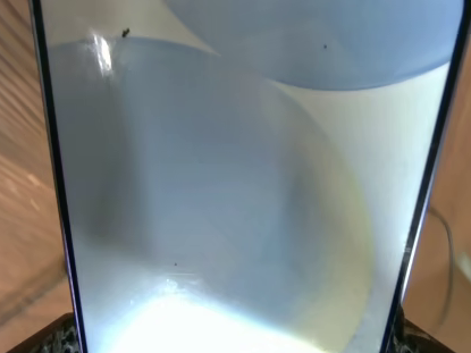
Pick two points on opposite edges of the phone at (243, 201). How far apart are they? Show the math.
Actual size ~ 7.7 cm
Edge pixels: (58, 201), (427, 201)
Apparent size = 427 - 58 = 369 px
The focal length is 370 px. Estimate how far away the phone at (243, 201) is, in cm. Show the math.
Depth = focal length * actual size / apparent size = 370 * 7.7 / 369 = 7.7 cm
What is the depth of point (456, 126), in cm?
35.2
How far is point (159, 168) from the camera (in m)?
0.07
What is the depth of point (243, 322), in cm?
8.7
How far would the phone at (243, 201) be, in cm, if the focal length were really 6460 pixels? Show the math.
Depth = focal length * actual size / apparent size = 6460 * 7.7 / 369 = 134.8 cm
